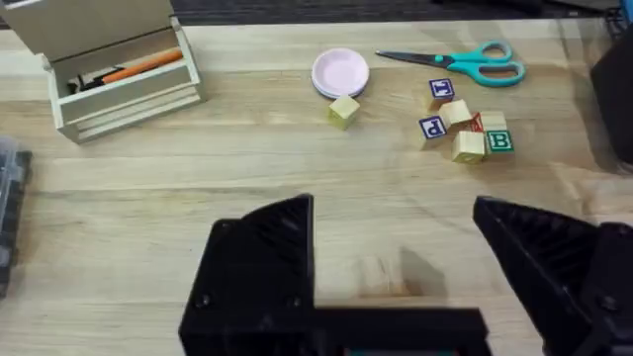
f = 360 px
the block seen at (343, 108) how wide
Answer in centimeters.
Approx. 3.6 cm.
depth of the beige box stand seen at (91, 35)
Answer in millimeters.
Approx. 486 mm.
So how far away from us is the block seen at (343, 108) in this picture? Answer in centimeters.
Approx. 47.2 cm.
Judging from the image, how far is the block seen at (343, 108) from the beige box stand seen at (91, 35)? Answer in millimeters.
Approx. 355 mm.
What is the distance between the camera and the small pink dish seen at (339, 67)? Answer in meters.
Approx. 0.528 m.
